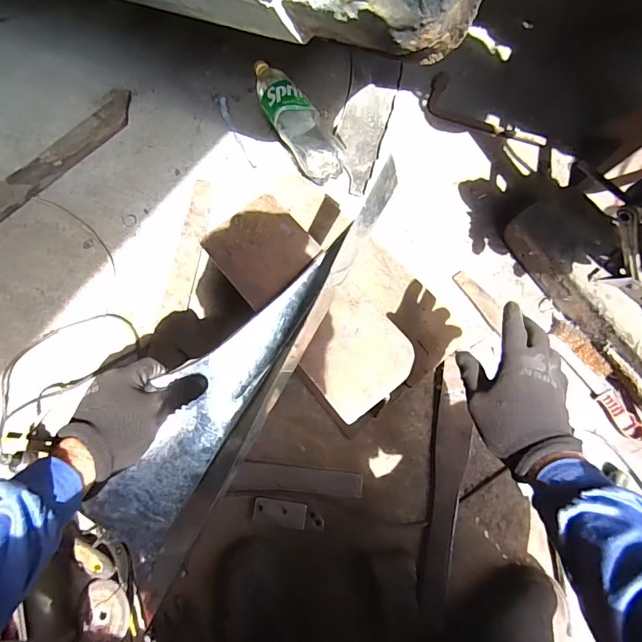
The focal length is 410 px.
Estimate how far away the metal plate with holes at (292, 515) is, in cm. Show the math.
Opposite edges: (252, 508), (324, 520)
True size ≈ 11.6 cm
Size in the image = √((324 − 252)² + (520 − 508)²) = 73 px
Distance = focal length × true size ÷ size in the image = 410 × 11.6 ÷ 73 = 65.2 cm
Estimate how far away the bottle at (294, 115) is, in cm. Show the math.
Opposite edges: (254, 65), (337, 177)
True size ≈ 29.8 cm
Size in the image = √((337 − 254)² + (177 − 65)²) = 139 px
Distance = focal length × true size ÷ size in the image = 410 × 29.8 ÷ 139 = 87.9 cm
